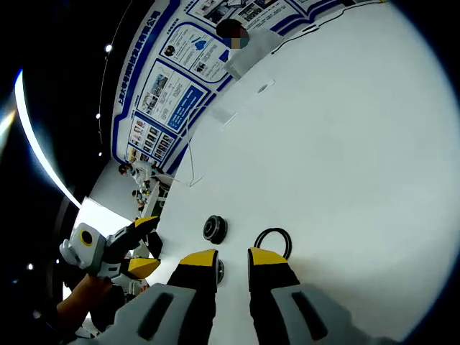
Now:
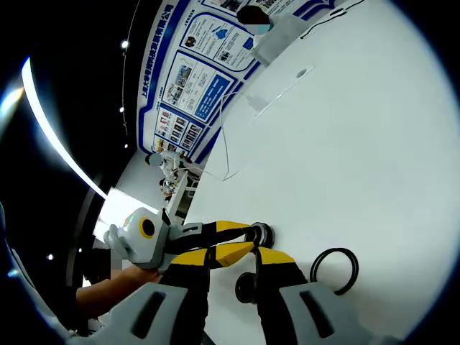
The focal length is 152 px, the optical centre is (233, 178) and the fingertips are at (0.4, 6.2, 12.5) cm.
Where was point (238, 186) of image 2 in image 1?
[201, 190]
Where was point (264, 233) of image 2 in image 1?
[217, 223]
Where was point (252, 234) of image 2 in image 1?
[208, 226]
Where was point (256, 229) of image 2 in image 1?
[212, 221]
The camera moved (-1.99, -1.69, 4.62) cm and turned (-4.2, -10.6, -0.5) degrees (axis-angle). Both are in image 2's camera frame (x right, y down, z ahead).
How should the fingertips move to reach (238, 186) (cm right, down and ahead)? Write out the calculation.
Match in image 1: (201, 190)
Lens distortion: small
Without the rotation = (201, 190) rotated by (4.2, 10.6, 0.5) degrees = (230, 179)
Shift in x = 230 - 238 = -8 px, too small to triangulate
Estimated depth ≈ 34.7 cm
Right of the camera = (x - centre x) × depth / focal length = (238 - 233) × 34.7 / 152 = 1.1 cm
Down from the camera = (y - centre y) × depth / focal length = (186 - 178) × 34.7 / 152 = 1.8 cm
From the fingertips = (right, down, depth) - fingertips = (1.1, 1.8, 34.7) - (0.4, 6.2, 12.5) = (0.7, -4.4, 22.2) cm
Between the fingers? no
